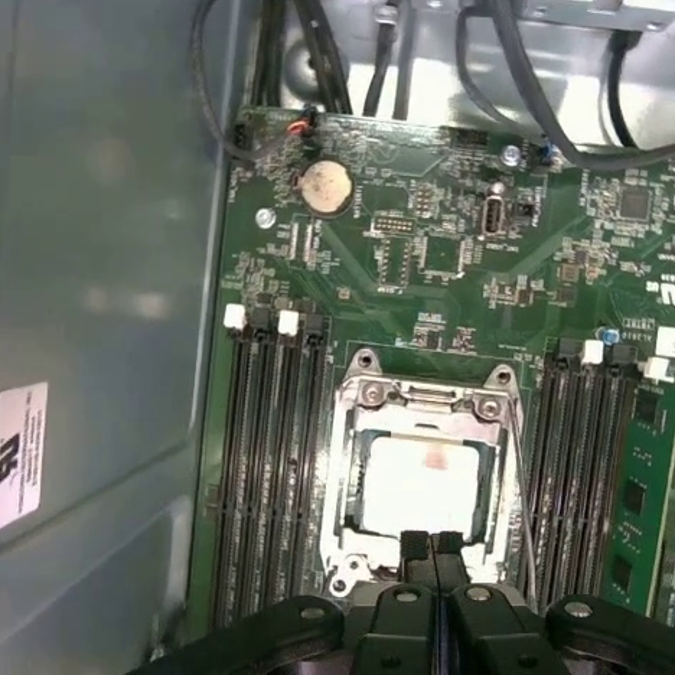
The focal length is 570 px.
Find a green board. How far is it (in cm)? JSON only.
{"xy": [596, 250], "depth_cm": 22.8}
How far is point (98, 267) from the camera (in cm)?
14.4
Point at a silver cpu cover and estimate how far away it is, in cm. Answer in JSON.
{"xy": [420, 450], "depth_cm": 22.4}
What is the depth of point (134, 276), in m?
0.165
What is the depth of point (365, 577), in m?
0.230
